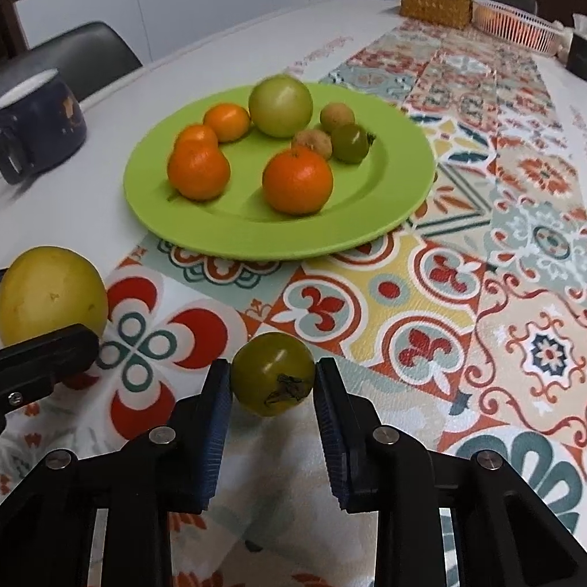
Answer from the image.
By true physical size, the smaller of the green fruit located at (272, 376) and the dark blue mug is the green fruit.
The position of the green fruit located at (272, 376), relative to the dark blue mug located at (39, 128) in the camera's left/right, up/down and forward/back directions, is 9 in right, 7 in down and 6 in back.
Compared with the green fruit located at (272, 376), the small brown fruit located at (313, 138) is, in distance from the camera, farther.
If the small brown fruit located at (313, 138) were picked up and set down at the dark blue mug, it would have traveled across the image to the left.
Horizontally in the image, the green plate located at (374, 195) is, relative to the green fruit located at (272, 376), to the right.
In this shot, the vertical image direction of the green fruit located at (272, 376) with respect to the small brown fruit located at (313, 138) is down.
the depth move for the green plate located at (374, 195) to reach the green fruit located at (272, 376), relative to the camera, is closer
Vertical direction of the green fruit located at (272, 376) from the green plate located at (374, 195) in the frame: down
